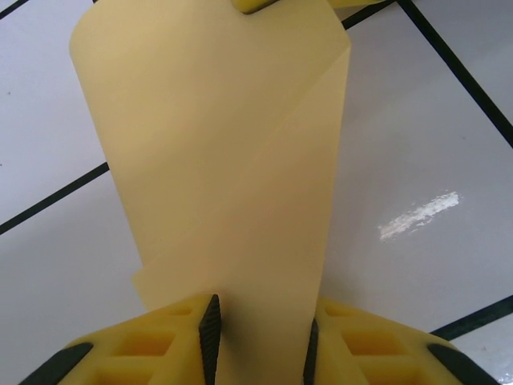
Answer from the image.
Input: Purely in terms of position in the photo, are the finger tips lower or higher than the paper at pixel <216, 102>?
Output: lower
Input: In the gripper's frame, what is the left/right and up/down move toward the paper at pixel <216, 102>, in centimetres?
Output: 1.5 left, then 5.2 up
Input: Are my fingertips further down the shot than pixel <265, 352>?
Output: no
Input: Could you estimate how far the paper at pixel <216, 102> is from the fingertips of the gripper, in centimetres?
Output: 7.0
